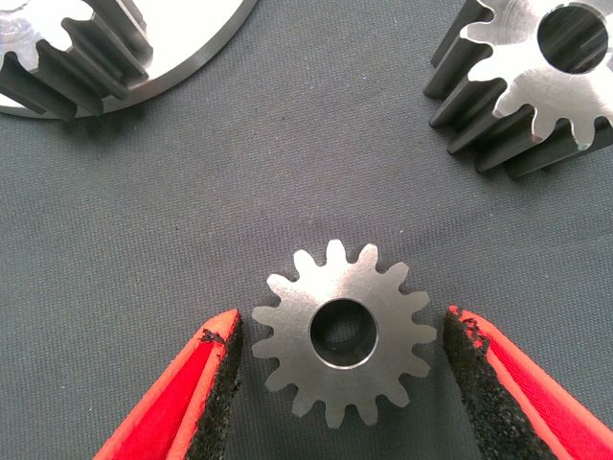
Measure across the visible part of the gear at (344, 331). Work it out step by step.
Real size ≈ 3.7 cm
Edges: (344, 248), (344, 415)
Size in the image = 415 − 248 = 167 px
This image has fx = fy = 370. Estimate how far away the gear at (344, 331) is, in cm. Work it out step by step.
Depth = focal length × real size ÷ size in the image = 370 × 3.7 ÷ 167 = 8.2 cm
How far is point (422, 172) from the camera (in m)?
0.108
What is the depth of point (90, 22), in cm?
7.8
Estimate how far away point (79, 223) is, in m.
0.108
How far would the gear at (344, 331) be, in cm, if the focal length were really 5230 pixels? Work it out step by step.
Depth = focal length × real size ÷ size in the image = 5230 × 3.7 ÷ 167 = 115.9 cm
